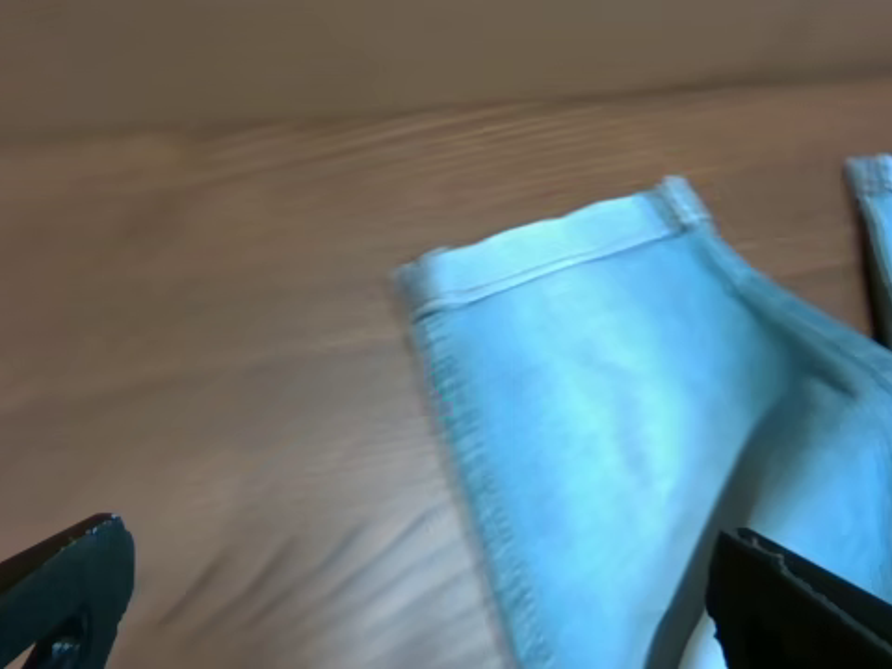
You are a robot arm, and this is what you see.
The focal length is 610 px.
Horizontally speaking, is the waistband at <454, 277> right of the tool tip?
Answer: Yes
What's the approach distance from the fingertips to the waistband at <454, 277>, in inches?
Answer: 9.9
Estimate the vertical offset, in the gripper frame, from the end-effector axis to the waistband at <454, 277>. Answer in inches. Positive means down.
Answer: 1.9
